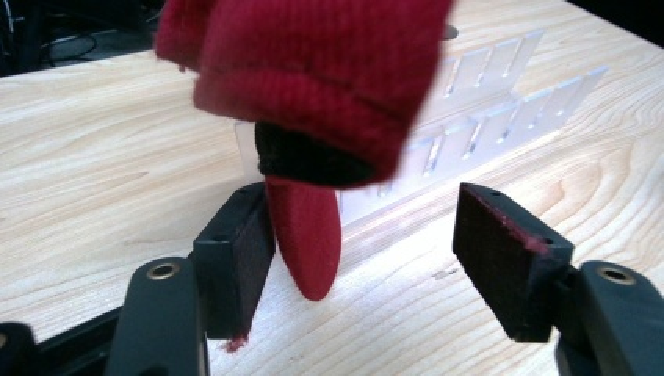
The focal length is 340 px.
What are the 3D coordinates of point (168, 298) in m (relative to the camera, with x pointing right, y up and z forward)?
(-0.029, -0.019, 0.060)

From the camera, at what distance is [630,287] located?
0.061 m

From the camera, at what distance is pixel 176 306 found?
0.058 metres

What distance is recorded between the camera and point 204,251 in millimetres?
70

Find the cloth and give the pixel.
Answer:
(313, 71)

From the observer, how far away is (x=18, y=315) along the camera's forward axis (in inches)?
7.17

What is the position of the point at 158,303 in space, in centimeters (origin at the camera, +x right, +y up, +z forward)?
(-3.0, -2.0, 5.9)

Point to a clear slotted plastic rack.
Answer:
(503, 102)

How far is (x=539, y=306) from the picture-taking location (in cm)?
7.3

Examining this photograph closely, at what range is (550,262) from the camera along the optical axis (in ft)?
0.230

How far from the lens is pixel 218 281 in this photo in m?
0.071

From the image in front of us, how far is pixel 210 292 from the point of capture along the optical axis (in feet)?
0.237
